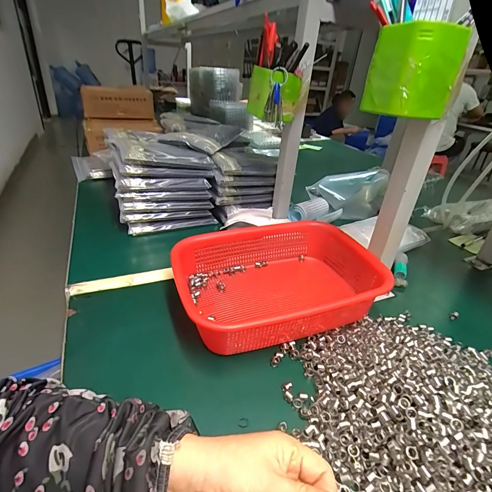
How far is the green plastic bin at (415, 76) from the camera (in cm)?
32.1
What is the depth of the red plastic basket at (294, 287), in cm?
45.6
